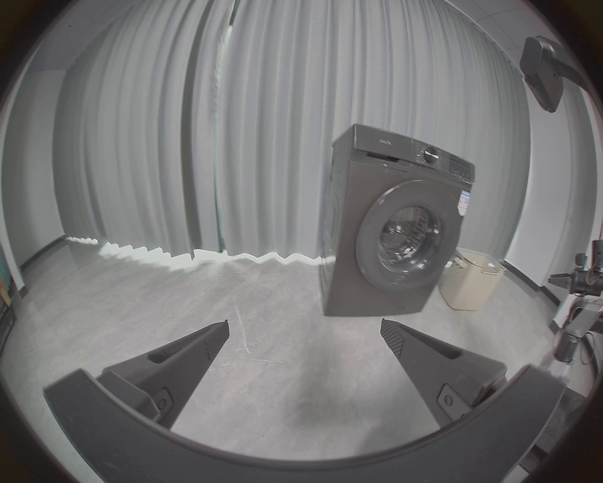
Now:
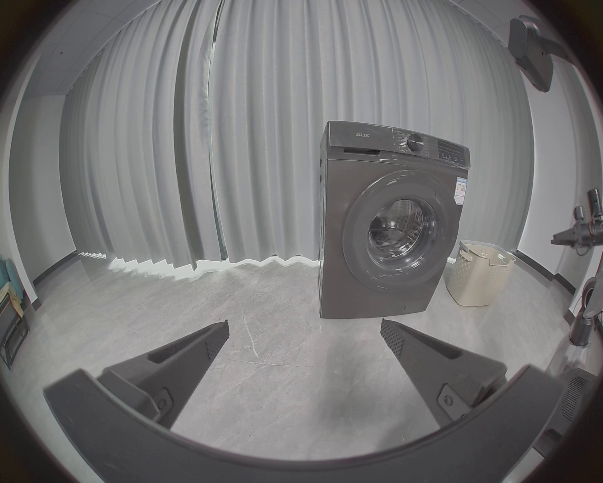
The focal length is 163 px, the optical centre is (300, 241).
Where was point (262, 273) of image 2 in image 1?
[262, 269]
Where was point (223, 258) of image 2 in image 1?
[221, 249]
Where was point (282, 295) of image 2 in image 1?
[284, 292]
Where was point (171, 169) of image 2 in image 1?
[174, 154]
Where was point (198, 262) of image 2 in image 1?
[195, 252]
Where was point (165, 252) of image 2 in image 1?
[162, 239]
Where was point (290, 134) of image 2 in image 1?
[302, 130]
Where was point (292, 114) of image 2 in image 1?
[306, 111]
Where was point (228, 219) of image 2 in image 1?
[230, 212]
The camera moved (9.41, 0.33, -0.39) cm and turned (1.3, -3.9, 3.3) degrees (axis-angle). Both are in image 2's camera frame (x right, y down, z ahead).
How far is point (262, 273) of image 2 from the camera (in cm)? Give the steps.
Same point in image 1: (262, 269)
Lens distortion: small
Without the rotation = (262, 269) rotated by (-1.3, 3.9, -3.3) degrees = (275, 274)
Disparity in x = 275 - 262 = 13 px
Pixels from centre = 275 - 300 = -25 px
Depth = (focal length * move right - pixels from centre * move ahead) / disparity = (163 * 9.41 - (-25) * (-0.39)) / 13 = (1533.83 - 9.75) / 13 = 1524.08 / 13 = 117.2 cm
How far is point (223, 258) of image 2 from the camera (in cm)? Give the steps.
Same point in image 1: (221, 249)
Lens distortion: small
Without the rotation = (221, 249) rotated by (-1.3, 3.9, -3.3) degrees = (235, 257)
Disparity in x = 235 - 223 = 12 px
Pixels from centre = 235 - 300 = -65 px
Depth = (focal length * move right - pixels from centre * move ahead) / disparity = (163 * 9.41 - (-65) * (-0.39)) / 12 = (1533.83 - 25.35) / 12 = 1508.48 / 12 = 125.7 cm
